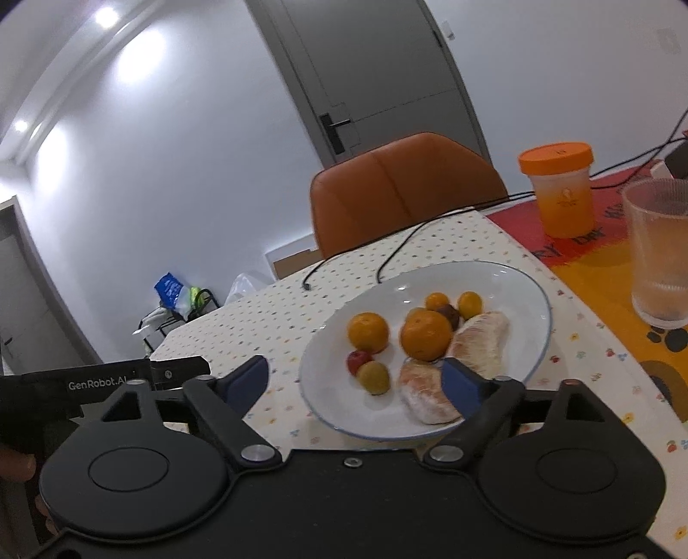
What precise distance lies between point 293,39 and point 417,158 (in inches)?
50.53

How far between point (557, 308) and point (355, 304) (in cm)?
19.9

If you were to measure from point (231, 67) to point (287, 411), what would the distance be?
185.2 centimetres

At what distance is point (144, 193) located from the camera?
170.4cm

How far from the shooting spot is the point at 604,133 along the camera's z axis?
618 mm

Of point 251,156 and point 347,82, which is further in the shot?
point 251,156

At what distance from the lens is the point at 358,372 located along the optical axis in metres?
0.255

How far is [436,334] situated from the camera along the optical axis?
0.243m

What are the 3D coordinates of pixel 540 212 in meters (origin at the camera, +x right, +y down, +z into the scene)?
(0.246, -0.095, 0.365)

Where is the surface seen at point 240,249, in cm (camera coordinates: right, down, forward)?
(-68.1, -21.4, 185.8)

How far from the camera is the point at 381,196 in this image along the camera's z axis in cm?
72.7

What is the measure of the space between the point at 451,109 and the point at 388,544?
1838 millimetres

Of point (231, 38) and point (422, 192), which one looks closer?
point (422, 192)

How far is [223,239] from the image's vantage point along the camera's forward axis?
1835mm

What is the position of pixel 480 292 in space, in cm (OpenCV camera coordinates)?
(12.0, 0.7, 28.6)

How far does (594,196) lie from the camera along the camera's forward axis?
0.393m

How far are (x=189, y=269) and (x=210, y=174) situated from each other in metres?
0.641

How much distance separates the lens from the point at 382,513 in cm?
4.2

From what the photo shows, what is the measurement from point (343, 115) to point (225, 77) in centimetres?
72.6

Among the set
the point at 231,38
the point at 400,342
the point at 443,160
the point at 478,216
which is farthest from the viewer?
the point at 231,38

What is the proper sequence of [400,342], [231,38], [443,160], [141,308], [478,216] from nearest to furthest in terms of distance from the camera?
[400,342] → [478,216] → [443,160] → [231,38] → [141,308]

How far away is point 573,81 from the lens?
2.054ft

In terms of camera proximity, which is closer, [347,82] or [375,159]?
[375,159]
